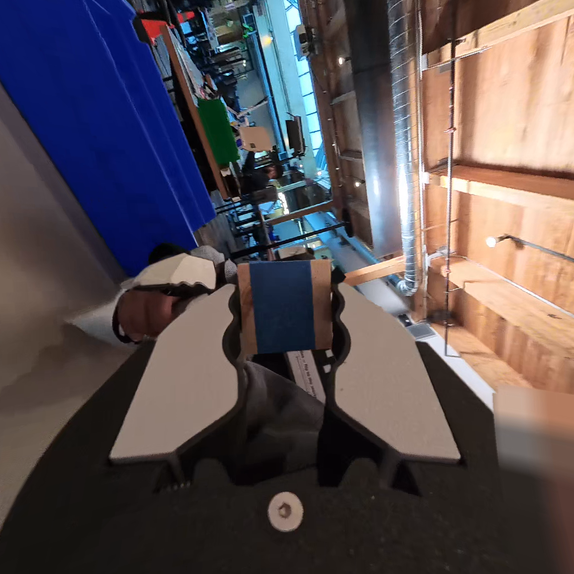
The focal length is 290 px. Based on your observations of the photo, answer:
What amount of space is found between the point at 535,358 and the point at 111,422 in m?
4.538

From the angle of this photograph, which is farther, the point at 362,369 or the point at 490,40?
the point at 490,40

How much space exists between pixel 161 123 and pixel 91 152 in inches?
7.87

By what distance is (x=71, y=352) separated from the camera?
0.805 ft

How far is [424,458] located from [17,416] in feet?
0.798

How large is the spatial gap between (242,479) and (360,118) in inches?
176.70

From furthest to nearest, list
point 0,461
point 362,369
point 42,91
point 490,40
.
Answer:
point 490,40
point 42,91
point 0,461
point 362,369

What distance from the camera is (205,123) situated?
158.5 centimetres

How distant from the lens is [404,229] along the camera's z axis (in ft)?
13.505

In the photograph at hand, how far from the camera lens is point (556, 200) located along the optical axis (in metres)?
2.332

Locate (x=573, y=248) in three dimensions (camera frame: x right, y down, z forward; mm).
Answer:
(2615, -333, 2667)

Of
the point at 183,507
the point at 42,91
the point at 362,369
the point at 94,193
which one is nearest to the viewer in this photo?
the point at 183,507

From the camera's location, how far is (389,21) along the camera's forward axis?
332.7 cm

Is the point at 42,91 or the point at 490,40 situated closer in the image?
the point at 42,91

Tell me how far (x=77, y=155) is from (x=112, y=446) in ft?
1.113

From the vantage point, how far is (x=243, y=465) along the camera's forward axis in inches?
17.13

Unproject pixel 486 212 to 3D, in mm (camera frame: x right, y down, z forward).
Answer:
(2431, -878, 3600)

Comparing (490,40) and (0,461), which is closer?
(0,461)

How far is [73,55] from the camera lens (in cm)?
26.6

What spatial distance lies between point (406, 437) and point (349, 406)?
0.014 meters

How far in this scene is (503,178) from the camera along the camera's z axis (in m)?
2.998

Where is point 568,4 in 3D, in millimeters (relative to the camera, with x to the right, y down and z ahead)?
(1789, -1774, 1984)

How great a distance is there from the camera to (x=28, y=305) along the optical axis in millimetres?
223
